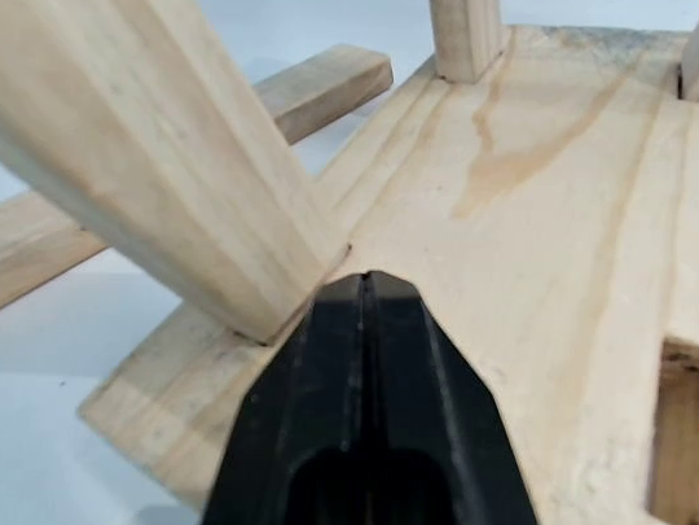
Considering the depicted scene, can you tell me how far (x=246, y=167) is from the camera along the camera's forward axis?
3.16 inches

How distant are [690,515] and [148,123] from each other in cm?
12.0

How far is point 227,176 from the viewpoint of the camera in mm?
77

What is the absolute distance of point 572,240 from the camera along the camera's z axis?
107 mm

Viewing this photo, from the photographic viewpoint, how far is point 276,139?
0.282 ft

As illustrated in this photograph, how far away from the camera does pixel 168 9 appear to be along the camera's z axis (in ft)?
0.223

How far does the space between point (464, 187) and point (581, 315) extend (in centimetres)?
5.4

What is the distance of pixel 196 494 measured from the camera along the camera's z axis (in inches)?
2.94

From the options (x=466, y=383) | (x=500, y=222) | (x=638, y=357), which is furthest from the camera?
(x=500, y=222)

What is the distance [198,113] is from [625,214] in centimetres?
11.2

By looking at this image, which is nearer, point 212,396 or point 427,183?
point 212,396

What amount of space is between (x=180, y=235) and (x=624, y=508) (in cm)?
9.2

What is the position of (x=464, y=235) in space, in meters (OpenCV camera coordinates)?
(0.033, -0.008, 0.114)

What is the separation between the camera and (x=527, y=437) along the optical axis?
76 millimetres

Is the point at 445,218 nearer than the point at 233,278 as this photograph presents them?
No

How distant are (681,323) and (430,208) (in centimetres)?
6.8

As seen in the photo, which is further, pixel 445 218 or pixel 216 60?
pixel 445 218

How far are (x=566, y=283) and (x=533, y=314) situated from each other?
0.013 metres

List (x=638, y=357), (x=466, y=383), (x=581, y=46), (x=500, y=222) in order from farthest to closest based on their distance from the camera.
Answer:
(x=581, y=46) > (x=500, y=222) > (x=638, y=357) > (x=466, y=383)

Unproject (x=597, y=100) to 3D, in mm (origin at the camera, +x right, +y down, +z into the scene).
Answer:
(93, -61, 149)

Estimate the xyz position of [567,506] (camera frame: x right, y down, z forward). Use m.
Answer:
(0.038, 0.043, 0.068)

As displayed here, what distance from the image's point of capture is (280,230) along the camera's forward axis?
89 millimetres

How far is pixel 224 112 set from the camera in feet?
0.248
